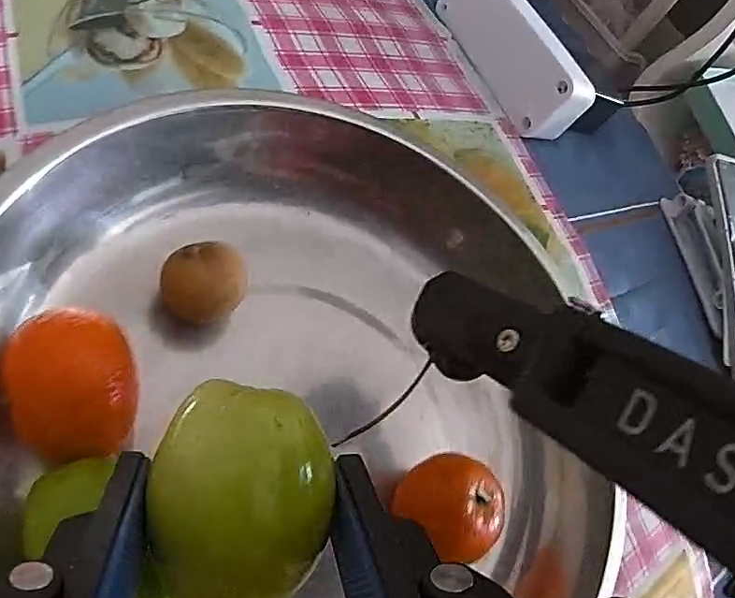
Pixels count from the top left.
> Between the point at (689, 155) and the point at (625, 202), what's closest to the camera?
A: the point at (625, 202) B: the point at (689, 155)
A
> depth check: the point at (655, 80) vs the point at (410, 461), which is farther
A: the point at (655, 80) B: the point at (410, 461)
A
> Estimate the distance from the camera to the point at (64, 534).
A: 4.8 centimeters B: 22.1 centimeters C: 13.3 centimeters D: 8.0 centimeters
D
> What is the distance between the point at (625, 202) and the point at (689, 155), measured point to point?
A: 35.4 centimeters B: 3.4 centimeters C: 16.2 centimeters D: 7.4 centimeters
C
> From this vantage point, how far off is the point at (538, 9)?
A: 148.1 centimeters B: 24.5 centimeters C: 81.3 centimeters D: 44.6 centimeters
D
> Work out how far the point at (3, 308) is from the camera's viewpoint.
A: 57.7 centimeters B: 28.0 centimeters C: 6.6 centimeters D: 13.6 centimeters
D
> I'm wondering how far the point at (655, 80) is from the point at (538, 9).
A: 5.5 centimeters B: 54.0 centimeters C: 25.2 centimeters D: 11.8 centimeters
D
